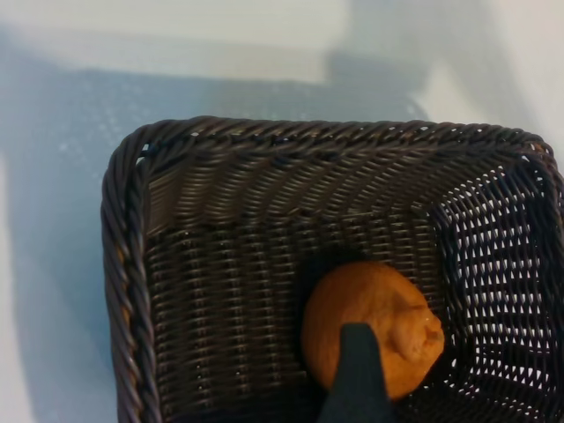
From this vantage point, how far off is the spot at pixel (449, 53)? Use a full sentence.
The spot at pixel (449, 53) sits 40.2 cm from the camera.

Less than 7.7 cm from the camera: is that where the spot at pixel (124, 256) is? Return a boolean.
False

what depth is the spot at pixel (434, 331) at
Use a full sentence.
The range from the camera to the spot at pixel (434, 331) is 26.1 cm.

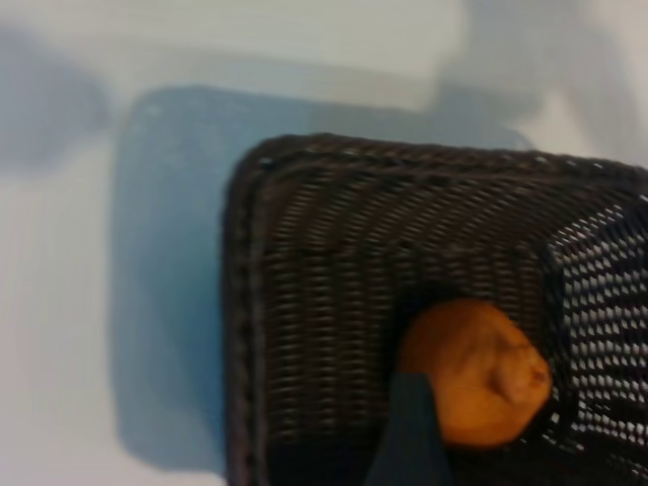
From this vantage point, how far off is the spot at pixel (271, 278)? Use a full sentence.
The spot at pixel (271, 278) sits 29.0 cm from the camera.

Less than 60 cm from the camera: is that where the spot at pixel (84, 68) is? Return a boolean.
True

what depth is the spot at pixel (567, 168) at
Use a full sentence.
The range from the camera to the spot at pixel (567, 168) is 28.1 cm.

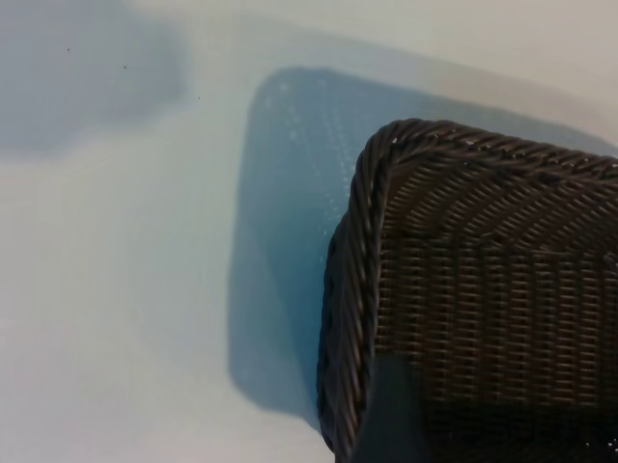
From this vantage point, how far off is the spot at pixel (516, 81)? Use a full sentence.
The spot at pixel (516, 81) sits 36.5 cm from the camera.

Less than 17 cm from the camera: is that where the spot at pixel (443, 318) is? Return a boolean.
False

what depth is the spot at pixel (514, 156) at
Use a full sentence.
The range from the camera to the spot at pixel (514, 156) is 24.6 cm.

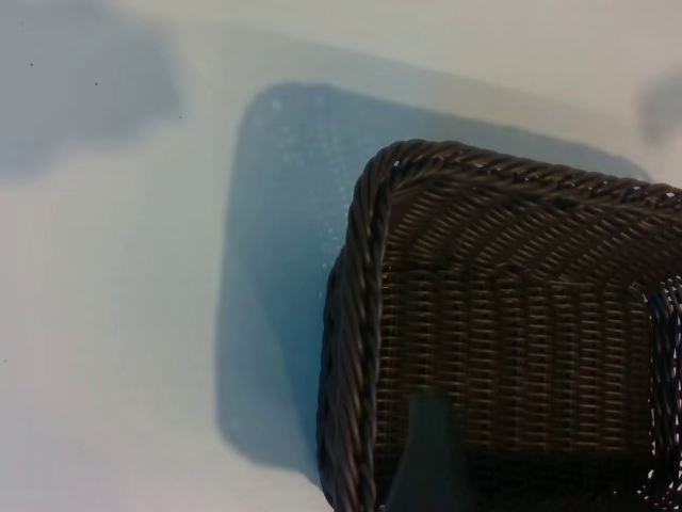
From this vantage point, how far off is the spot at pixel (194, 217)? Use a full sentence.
The spot at pixel (194, 217) sits 27.8 cm from the camera.

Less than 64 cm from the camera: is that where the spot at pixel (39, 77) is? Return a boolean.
True

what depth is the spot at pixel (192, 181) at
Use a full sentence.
The range from the camera to the spot at pixel (192, 181) is 28.0 cm.

